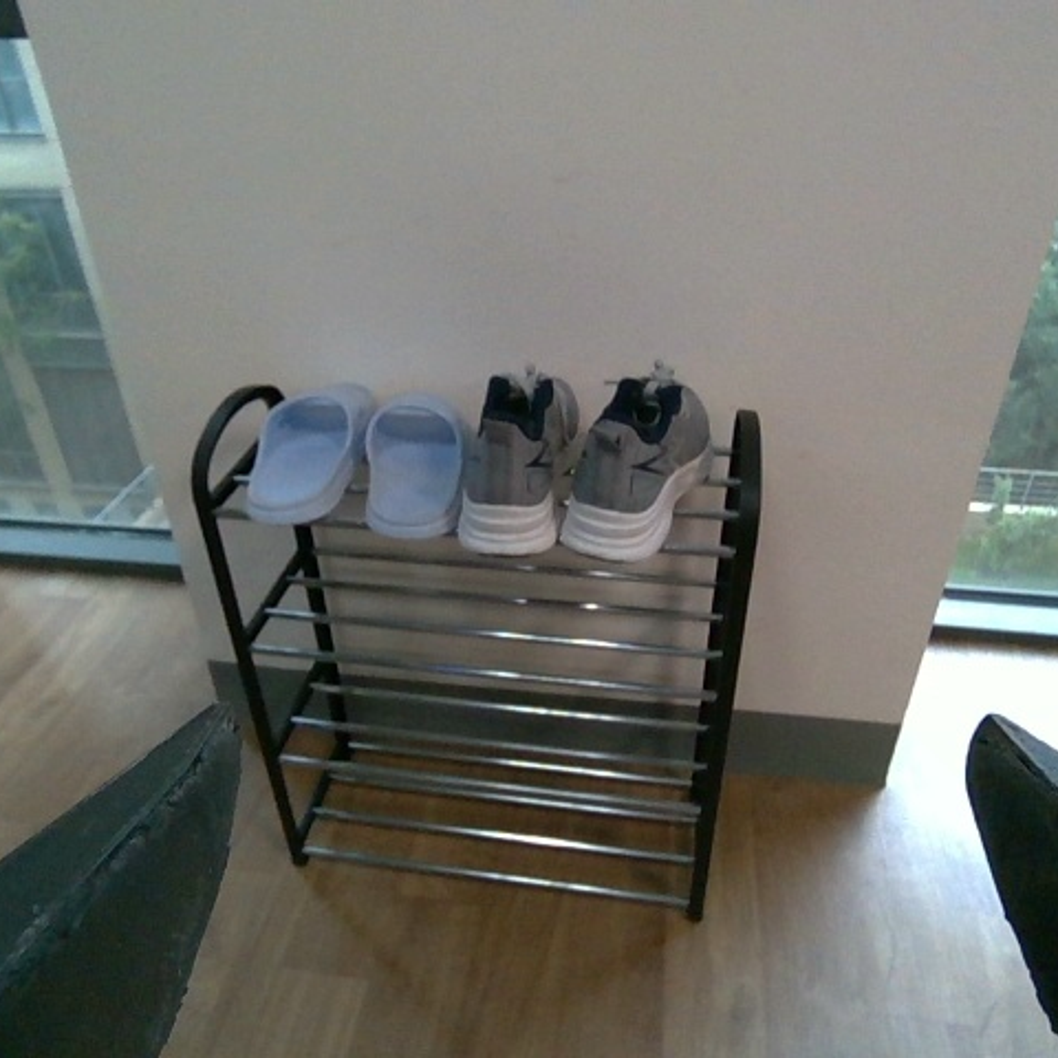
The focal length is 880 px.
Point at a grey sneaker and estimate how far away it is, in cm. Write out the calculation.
Position in the image: (649, 452)
Endpoints: (588, 553), (687, 389)
Size in the image = sqrt((687 - 588)^2 + (553 - 389)^2) = 192 px
Physical size ≈ 15.3 cm
Depth = focal length * physical size / size in the image = 880 * 15.3 / 192 = 70.1 cm
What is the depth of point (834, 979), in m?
0.88
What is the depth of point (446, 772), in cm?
111.2
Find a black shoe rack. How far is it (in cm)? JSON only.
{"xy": [525, 776], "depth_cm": 110.5}
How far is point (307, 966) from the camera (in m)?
0.91
